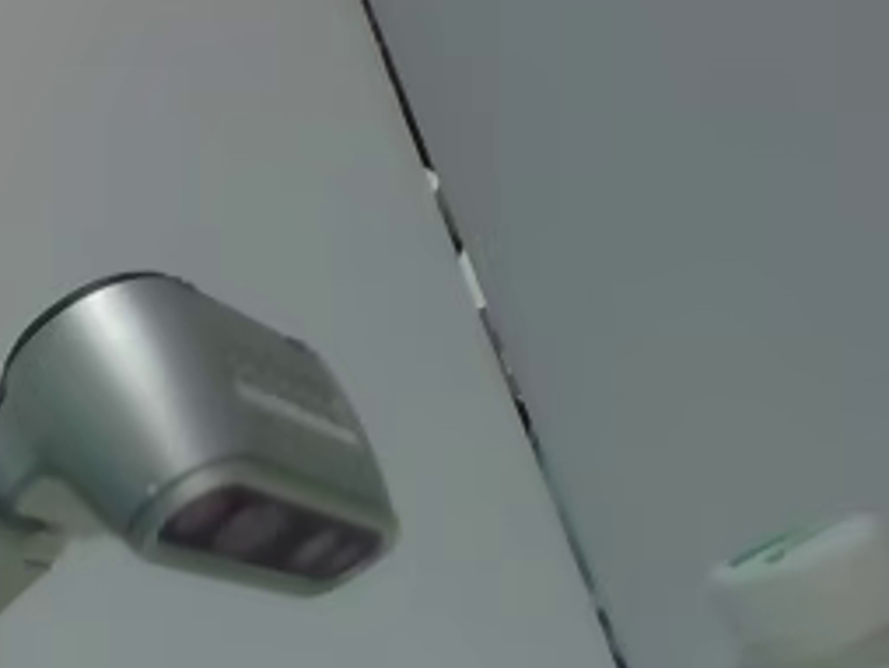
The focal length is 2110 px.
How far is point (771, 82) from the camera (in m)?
0.733
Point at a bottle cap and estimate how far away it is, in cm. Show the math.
Location: (803, 592)
Opposite edges: (784, 533), (834, 657)
Apparent size = √((834 − 784)² + (657 − 533)²) = 134 px
Real size ≈ 2.3 cm
Depth = focal length × real size / apparent size = 2110 × 2.3 / 134 = 36.2 cm
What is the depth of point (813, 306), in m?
0.759
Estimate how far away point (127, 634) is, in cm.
88.8
